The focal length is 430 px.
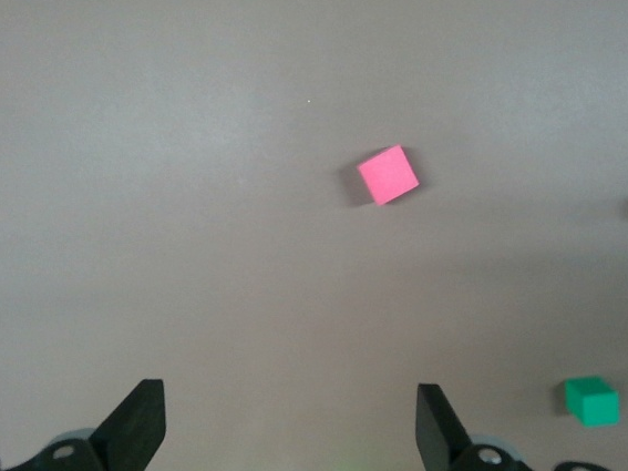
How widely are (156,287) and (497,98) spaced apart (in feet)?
1.862

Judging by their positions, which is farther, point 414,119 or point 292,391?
point 292,391

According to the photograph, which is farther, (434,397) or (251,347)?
(251,347)

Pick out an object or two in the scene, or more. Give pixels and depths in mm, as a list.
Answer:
- red cube [389,174]: 554 mm

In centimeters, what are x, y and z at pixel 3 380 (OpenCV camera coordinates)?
(-51.3, 24.0, 70.3)

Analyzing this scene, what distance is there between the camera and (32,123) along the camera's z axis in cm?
62.7

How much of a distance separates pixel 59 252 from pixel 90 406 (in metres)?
0.262

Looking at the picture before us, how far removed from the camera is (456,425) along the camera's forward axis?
0.390 feet

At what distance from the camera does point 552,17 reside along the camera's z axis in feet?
1.854

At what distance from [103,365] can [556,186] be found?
0.744m

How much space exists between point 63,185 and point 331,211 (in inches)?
15.80

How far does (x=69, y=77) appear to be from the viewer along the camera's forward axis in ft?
2.012

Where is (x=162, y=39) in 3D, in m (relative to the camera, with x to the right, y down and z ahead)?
(-0.210, -0.271, 0.597)

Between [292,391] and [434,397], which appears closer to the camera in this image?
[434,397]

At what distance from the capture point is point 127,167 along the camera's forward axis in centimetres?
63.1

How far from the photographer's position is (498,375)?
0.657 meters

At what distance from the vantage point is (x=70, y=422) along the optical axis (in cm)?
71.1

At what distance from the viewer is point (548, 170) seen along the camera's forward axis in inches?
23.60
